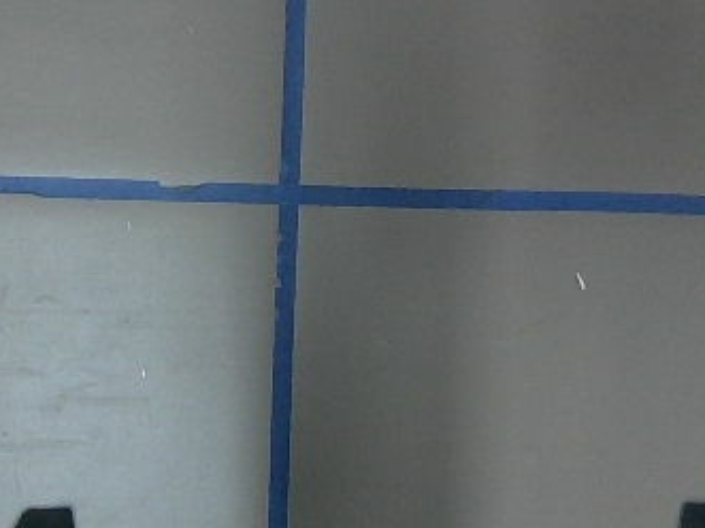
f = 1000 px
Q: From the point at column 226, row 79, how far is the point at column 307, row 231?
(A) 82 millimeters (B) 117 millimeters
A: A
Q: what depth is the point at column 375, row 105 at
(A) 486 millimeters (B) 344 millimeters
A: A
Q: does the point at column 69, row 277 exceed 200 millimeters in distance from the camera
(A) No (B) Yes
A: B
